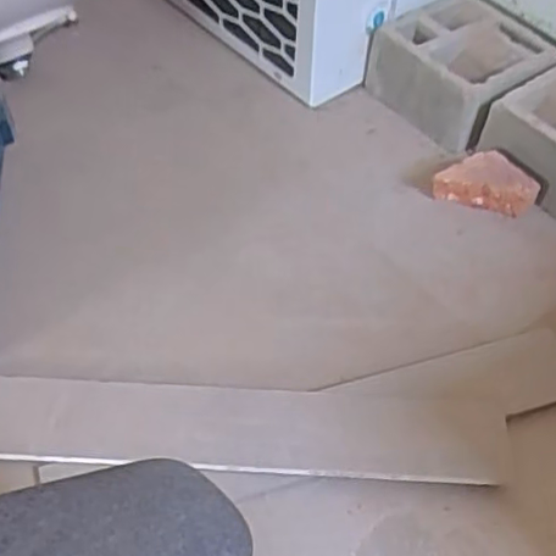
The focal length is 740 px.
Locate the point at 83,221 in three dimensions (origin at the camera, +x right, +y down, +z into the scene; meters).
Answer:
(-0.258, -0.072, 1.015)

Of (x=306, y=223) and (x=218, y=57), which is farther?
(x=218, y=57)

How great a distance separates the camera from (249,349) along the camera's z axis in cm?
82.8

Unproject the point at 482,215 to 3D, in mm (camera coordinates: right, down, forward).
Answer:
(281, -84, 1039)

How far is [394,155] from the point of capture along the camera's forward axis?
1.087 meters

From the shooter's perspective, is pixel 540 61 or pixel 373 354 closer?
pixel 373 354

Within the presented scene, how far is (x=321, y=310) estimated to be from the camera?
89.3cm

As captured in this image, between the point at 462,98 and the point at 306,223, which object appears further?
the point at 462,98

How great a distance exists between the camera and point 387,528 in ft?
2.356

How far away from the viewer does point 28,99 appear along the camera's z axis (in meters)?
1.108

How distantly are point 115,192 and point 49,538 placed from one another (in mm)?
720

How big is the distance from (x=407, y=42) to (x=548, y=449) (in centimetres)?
65.0

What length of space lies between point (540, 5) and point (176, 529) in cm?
108.3

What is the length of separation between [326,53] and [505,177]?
33.5cm

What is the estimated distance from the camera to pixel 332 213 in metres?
1.000

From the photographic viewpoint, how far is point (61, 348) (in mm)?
831

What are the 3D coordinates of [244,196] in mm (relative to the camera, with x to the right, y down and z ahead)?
(-43, -102, 988)

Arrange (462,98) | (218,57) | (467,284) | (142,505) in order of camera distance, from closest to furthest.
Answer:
(142,505) < (467,284) < (462,98) < (218,57)

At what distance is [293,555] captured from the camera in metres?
0.698

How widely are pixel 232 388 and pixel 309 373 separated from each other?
0.290 feet

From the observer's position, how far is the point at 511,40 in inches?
45.52

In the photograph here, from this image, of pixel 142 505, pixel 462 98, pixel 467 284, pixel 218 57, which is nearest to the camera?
pixel 142 505

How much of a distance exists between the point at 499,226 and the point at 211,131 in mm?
427
